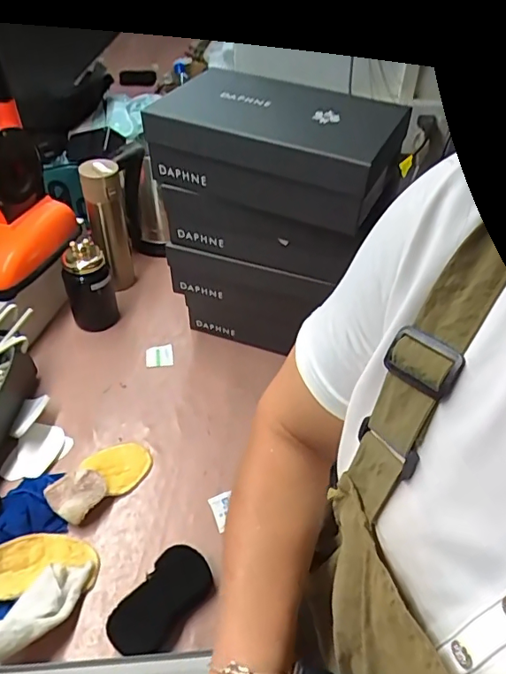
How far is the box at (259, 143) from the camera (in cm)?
67.4
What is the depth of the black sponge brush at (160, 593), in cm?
58.1
